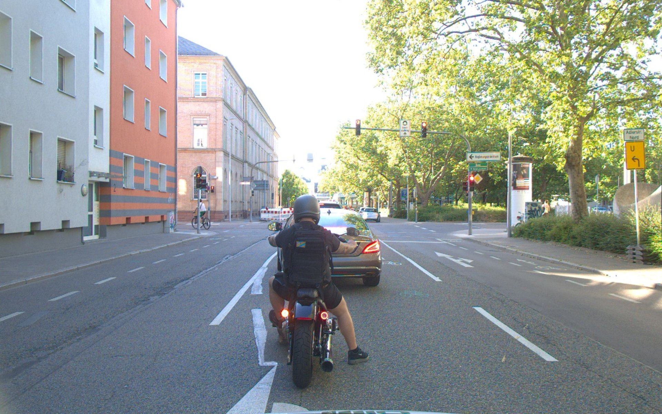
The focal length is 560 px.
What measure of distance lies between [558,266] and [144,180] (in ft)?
60.9

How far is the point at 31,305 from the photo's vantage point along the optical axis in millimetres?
8976

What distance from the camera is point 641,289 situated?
11.0 metres

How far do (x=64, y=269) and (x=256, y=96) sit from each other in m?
52.8

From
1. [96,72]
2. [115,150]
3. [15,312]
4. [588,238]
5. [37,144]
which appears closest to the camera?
[15,312]

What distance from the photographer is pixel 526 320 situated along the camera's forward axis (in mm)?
7699

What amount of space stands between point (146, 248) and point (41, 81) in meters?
6.11

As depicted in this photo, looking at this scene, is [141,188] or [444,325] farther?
[141,188]

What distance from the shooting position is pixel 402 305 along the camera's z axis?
861 centimetres

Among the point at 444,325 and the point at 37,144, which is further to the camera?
the point at 37,144

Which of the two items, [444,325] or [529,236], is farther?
[529,236]

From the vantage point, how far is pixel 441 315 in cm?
785

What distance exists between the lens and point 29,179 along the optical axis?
620 inches

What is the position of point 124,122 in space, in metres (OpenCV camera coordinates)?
(-8.85, -3.25, 23.30)

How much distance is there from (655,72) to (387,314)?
18.3 meters

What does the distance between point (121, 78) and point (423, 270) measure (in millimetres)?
15816

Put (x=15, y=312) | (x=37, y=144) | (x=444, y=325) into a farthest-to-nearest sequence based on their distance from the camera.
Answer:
(x=37, y=144) > (x=15, y=312) > (x=444, y=325)

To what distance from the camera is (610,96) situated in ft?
69.0

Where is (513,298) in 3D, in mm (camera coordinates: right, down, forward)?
(3036, 1542, 9515)

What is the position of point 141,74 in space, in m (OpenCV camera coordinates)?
(-8.86, -5.57, 25.25)

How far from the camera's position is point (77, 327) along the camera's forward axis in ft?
23.8

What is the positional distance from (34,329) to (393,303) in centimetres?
505

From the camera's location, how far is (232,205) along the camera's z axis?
174ft
